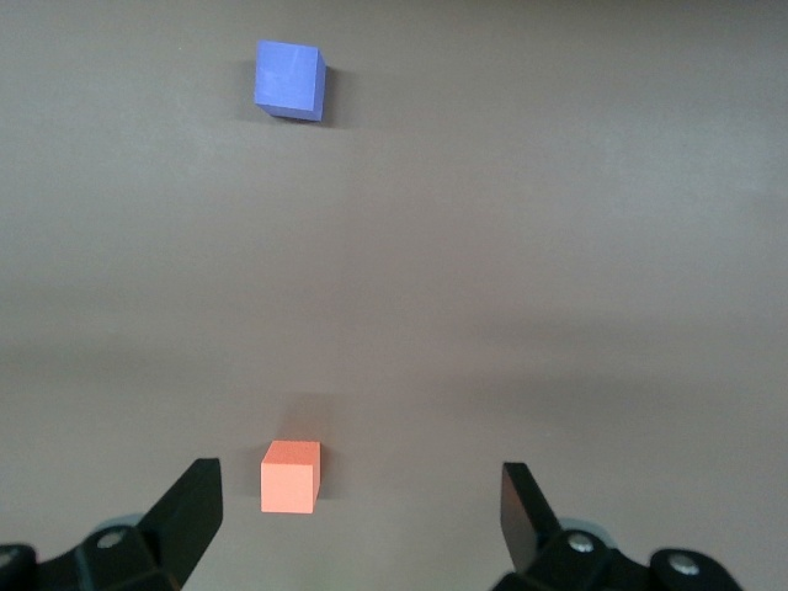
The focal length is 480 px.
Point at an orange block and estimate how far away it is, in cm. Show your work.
Pixel: (291, 475)
Edge pixels: (291, 441), (291, 512)
Span in pixels = 512 − 441 = 71 px
Real span ≈ 8.3 cm
Depth = focal length × real span ÷ span in pixels = 480 × 8.3 ÷ 71 = 56.1 cm
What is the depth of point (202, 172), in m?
0.545
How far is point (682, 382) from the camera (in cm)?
60.5
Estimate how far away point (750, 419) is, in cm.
61.7
